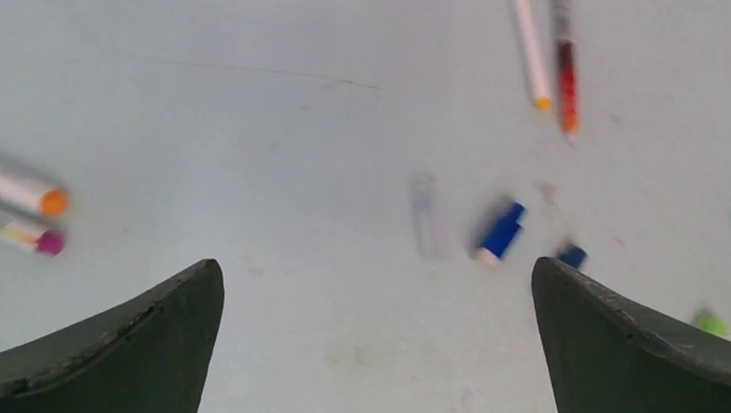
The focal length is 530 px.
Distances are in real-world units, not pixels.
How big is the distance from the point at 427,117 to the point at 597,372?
20.7 cm

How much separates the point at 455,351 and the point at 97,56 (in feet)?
0.77

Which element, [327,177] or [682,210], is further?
[682,210]

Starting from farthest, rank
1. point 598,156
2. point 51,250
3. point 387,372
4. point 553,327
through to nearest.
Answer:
point 598,156
point 387,372
point 51,250
point 553,327

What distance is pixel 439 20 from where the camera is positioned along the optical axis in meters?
0.30

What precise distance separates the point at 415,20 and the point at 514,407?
0.22 m

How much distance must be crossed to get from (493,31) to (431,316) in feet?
0.56

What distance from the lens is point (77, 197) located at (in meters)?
0.25

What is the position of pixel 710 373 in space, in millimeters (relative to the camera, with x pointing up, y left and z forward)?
(-23, -47, 69)

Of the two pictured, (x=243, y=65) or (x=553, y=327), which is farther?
(x=243, y=65)

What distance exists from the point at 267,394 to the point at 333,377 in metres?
0.03

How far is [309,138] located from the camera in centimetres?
27.6

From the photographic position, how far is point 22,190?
23.3cm

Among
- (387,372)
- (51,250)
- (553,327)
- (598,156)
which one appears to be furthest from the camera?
(598,156)

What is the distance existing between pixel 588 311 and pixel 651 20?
1.017 feet

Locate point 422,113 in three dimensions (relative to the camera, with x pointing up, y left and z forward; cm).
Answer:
(5.2, -3.2, 29.2)

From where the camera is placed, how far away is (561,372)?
0.12 metres

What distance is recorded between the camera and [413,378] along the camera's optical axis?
26.7 cm

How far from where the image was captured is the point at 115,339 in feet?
0.30

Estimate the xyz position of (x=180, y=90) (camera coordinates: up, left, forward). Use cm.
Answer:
(5.8, 9.2, 26.5)

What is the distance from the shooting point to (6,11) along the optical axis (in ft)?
0.83

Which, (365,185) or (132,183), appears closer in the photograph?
(132,183)

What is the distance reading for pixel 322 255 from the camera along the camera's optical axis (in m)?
0.27
